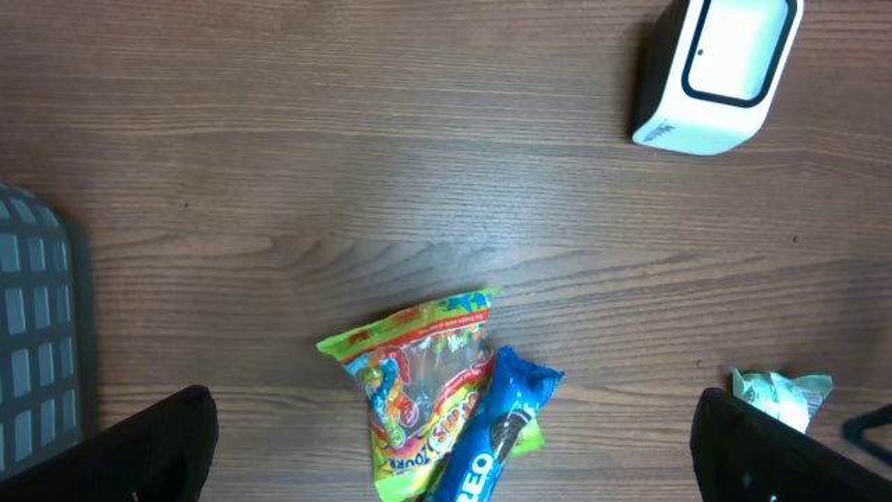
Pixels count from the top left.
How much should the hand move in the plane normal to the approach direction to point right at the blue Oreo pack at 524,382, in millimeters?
right: 58 mm, down: 166 mm
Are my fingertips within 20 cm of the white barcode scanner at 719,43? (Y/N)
N
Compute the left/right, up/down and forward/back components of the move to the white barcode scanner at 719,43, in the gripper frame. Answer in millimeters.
right: 205 mm, up: 65 mm, forward: 304 mm
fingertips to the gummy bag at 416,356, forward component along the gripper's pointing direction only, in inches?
7.5 in
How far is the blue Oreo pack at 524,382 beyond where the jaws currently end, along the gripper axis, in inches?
7.6 in
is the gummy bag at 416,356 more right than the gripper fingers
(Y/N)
N
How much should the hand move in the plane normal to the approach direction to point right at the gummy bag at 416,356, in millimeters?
left: 23 mm, down: 140 mm
